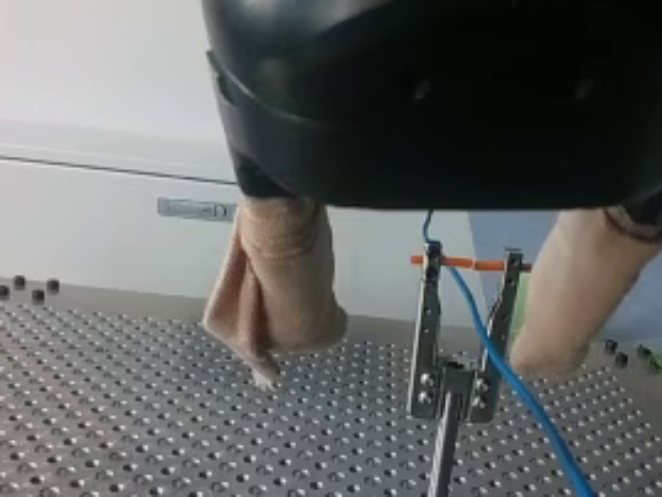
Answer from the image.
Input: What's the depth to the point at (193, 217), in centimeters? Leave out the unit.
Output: 112.5
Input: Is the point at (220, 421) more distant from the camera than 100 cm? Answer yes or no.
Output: No.
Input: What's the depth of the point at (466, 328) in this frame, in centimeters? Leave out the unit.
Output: 66.6
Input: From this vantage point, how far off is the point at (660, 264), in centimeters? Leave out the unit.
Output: 88.1
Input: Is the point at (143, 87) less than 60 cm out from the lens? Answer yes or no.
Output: No.
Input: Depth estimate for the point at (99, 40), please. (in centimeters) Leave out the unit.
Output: 131.6
